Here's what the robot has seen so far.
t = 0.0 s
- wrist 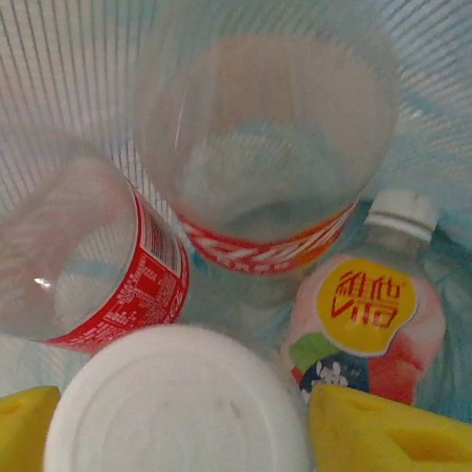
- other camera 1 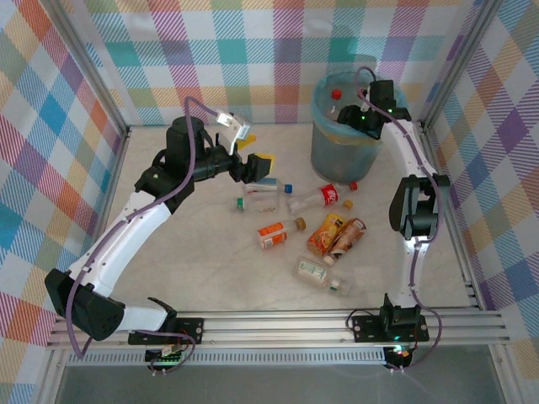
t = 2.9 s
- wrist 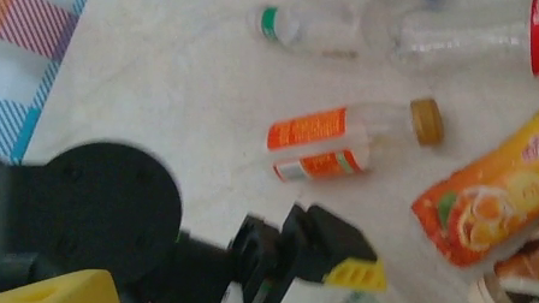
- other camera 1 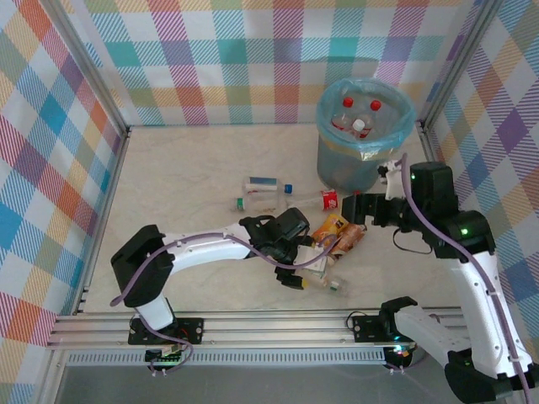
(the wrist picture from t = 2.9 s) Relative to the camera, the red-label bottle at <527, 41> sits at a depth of 35.1 centimeters.
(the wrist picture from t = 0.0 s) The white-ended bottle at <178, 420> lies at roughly 7.5 centimeters from the camera.
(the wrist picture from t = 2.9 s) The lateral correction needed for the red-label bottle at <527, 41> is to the right.
